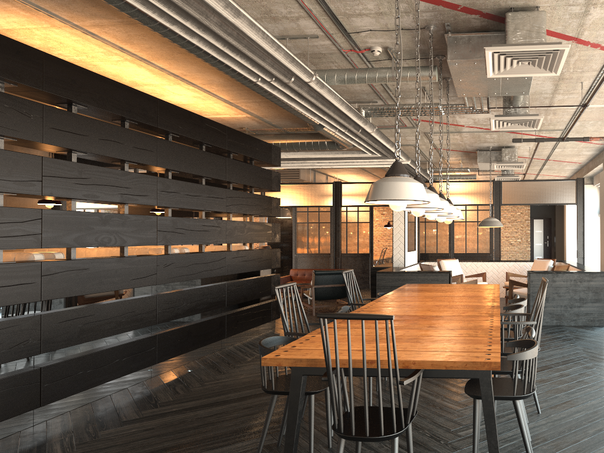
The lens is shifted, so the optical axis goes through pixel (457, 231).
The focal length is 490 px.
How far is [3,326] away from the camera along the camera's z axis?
10.9ft

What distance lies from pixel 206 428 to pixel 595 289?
5574 mm

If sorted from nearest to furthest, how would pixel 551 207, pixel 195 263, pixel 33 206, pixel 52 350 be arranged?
pixel 52 350 < pixel 195 263 < pixel 33 206 < pixel 551 207

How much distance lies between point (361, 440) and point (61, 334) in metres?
3.02

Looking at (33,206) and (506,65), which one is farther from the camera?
(33,206)

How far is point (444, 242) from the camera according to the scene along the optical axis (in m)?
13.0

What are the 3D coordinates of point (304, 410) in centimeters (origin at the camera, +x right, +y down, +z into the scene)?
(-116, 135, 371)

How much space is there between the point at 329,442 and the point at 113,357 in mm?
2424

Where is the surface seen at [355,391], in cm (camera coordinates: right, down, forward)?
(-90, 142, 435)

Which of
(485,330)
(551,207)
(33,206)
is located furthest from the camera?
(551,207)

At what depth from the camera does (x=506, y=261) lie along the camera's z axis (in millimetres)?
11010

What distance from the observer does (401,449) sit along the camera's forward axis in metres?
3.15

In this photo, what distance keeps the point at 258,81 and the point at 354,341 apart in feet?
8.87

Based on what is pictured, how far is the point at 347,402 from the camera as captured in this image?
2.53 metres

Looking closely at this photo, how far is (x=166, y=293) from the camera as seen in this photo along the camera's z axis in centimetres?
493

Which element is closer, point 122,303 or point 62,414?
point 62,414

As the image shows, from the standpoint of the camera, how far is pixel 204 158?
5588 millimetres

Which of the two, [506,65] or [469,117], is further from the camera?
[469,117]

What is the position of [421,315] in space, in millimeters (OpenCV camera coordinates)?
(-263, 619, 3600)

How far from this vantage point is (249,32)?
10.5ft

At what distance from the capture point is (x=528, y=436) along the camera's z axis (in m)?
3.07

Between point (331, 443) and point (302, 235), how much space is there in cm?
1066

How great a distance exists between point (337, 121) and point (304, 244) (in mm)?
8051
